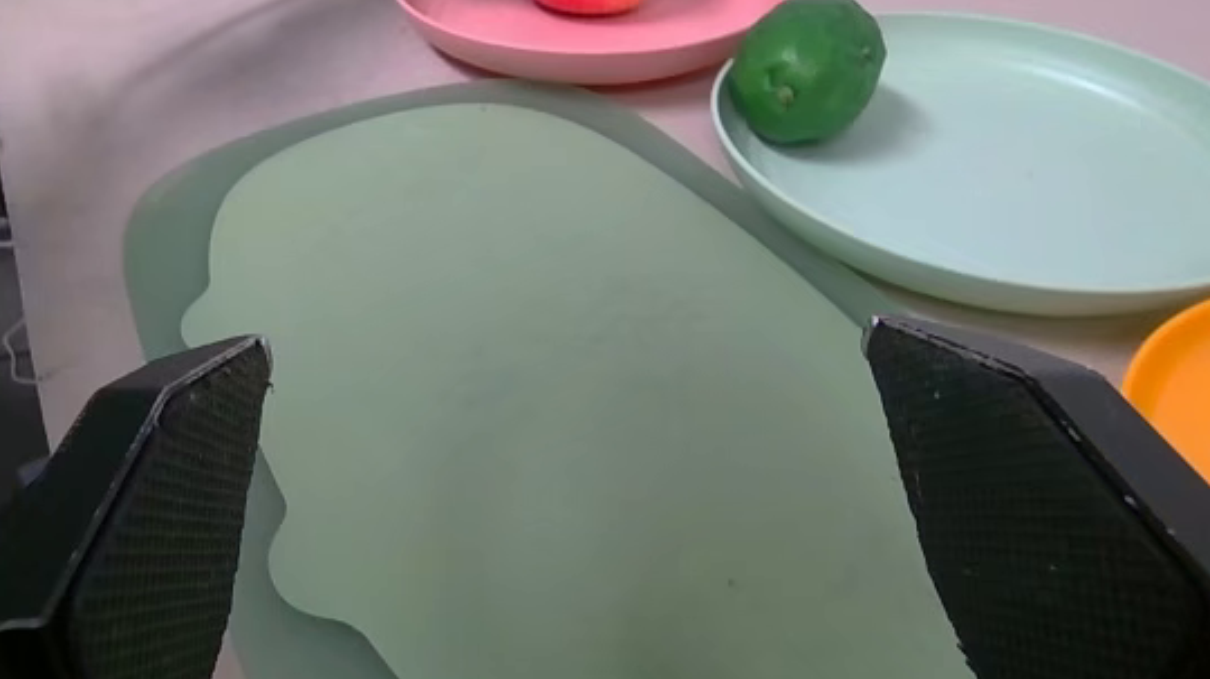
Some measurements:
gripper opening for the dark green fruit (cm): 5.9
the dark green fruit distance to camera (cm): 32.3
